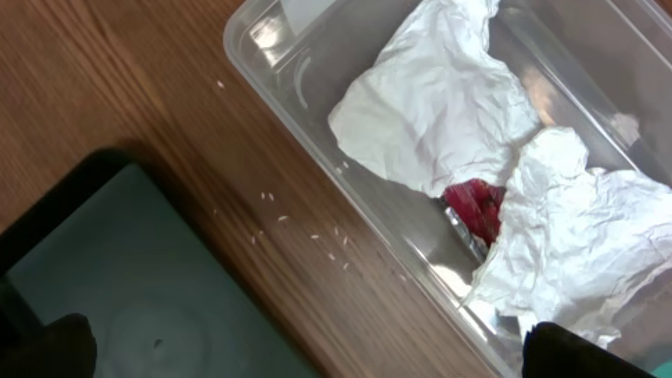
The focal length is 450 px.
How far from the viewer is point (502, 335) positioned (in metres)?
0.340

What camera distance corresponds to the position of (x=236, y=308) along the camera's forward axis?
0.347 m

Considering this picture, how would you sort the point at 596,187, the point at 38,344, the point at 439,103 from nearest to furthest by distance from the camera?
the point at 38,344 < the point at 439,103 < the point at 596,187

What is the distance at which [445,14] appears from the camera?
1.054 feet

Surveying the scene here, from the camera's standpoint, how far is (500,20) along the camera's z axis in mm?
340

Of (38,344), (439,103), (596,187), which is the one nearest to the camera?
(38,344)

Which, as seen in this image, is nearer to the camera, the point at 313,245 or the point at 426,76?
the point at 426,76

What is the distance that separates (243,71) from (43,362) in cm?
20.5

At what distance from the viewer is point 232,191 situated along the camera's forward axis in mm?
349

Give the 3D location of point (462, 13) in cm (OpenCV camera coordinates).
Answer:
(9.0, -12.6, 32.4)

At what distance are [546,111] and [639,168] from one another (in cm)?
7.7

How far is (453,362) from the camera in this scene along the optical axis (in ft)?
1.140

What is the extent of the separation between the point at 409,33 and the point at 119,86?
0.750ft

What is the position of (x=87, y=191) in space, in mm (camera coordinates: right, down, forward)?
(-194, 2, 342)

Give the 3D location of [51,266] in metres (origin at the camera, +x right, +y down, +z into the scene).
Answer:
(-0.228, 0.062, 0.348)

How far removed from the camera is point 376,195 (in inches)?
13.62

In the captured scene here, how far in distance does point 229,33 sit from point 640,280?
0.326 m

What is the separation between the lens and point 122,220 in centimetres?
34.7

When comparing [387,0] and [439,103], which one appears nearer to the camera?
[439,103]

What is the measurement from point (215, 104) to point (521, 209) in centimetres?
23.4

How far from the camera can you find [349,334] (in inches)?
13.71

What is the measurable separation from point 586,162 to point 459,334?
159 millimetres

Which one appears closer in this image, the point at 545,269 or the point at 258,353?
the point at 545,269
